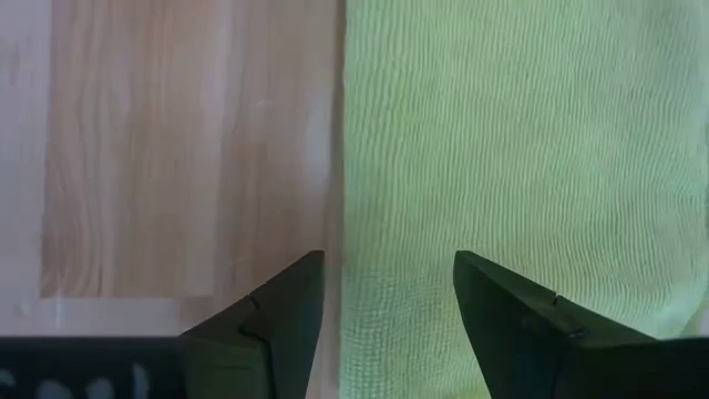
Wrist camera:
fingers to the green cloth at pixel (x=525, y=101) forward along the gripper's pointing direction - 4.5 centimetres
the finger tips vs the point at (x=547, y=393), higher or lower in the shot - higher
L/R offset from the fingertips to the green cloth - right by 5.4 centimetres
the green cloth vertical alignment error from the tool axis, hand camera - up by 4.3 centimetres
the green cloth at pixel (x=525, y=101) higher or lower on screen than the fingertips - higher
